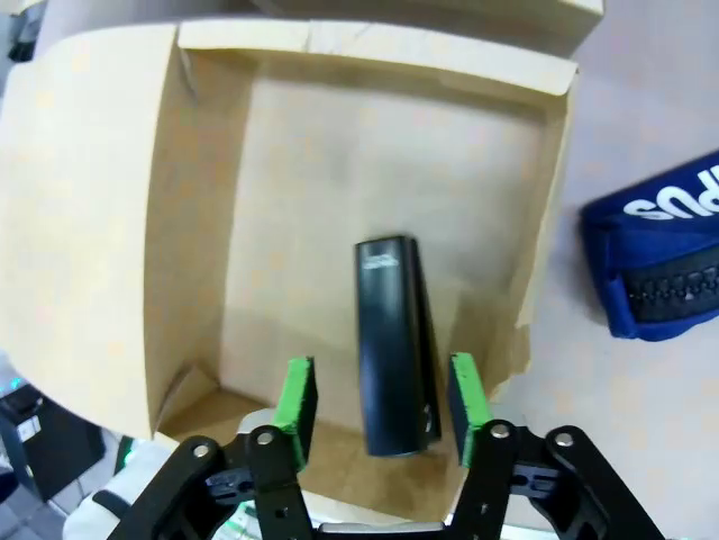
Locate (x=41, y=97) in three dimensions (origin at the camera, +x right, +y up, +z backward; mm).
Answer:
(-208, 119, -191)

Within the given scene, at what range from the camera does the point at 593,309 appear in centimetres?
22.3

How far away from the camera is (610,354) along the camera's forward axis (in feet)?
0.741

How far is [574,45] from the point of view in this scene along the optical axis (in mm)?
157

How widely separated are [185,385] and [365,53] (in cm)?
22.5

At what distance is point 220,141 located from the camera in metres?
0.230

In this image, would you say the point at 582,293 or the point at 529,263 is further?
the point at 582,293

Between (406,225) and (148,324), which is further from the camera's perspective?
(406,225)

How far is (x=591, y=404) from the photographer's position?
235 mm

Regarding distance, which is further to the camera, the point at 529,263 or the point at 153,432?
the point at 153,432

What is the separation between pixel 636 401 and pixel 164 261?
0.312 m

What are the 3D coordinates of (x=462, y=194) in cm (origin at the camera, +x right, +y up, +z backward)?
(6.0, 4.9, -22.7)

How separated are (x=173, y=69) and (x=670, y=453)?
0.409m

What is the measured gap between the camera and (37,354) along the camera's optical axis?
0.761 feet

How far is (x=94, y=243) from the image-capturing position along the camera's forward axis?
0.198 meters

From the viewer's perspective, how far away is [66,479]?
1.425m

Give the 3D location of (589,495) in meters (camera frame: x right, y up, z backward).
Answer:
(0.054, -0.050, -0.075)

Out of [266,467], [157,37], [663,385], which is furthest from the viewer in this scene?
[663,385]

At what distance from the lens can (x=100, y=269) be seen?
20.1 cm

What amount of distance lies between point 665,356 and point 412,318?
179 millimetres

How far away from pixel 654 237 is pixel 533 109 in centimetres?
10.3

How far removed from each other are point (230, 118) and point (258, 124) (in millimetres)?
21

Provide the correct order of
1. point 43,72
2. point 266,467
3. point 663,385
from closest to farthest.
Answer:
point 266,467 < point 43,72 < point 663,385
